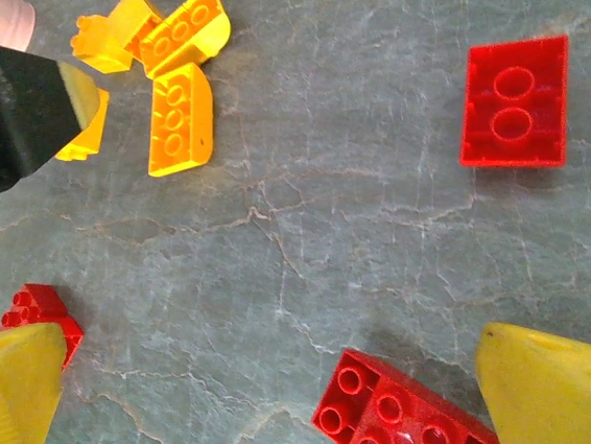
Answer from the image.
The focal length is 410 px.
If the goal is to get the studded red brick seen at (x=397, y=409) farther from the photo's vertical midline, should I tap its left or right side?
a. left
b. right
a.
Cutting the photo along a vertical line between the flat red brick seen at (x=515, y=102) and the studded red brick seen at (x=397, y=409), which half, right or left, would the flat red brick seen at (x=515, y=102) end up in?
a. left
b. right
b.
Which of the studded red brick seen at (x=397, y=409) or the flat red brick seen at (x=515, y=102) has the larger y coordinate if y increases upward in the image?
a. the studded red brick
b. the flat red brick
b.
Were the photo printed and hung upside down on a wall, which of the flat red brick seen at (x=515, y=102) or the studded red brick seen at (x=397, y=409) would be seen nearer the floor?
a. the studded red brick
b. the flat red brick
b.
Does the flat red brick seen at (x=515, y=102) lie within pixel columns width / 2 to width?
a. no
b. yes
b.
